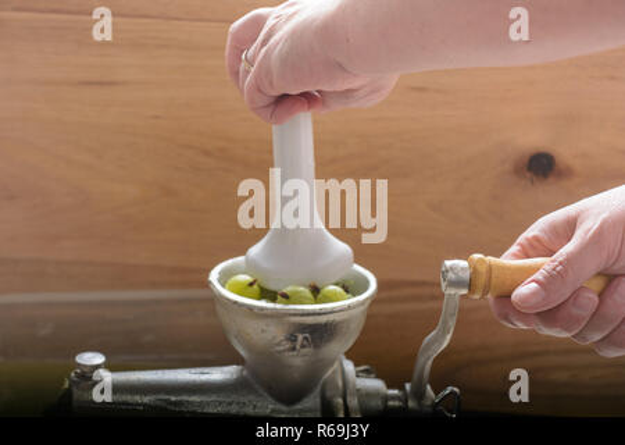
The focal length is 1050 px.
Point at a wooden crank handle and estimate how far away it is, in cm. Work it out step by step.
Location: (511, 276)
Edges: (471, 274), (610, 278)
Apparent span = √((610 − 471)² + (278 − 274)²) = 139 px
Actual span ≈ 8.5 cm
Depth = focal length × actual span ÷ apparent span = 1050 × 8.5 ÷ 139 = 64.2 cm
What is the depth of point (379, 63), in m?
0.633
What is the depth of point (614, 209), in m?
0.655
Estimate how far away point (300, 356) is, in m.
0.707
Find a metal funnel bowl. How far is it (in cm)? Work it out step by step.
Location: (290, 333)
Edges: (224, 330), (359, 334)
Apparent span = √((359 − 224)² + (334 − 330)²) = 135 px
Actual span ≈ 9.1 cm
Depth = focal length × actual span ÷ apparent span = 1050 × 9.1 ÷ 135 = 70.8 cm
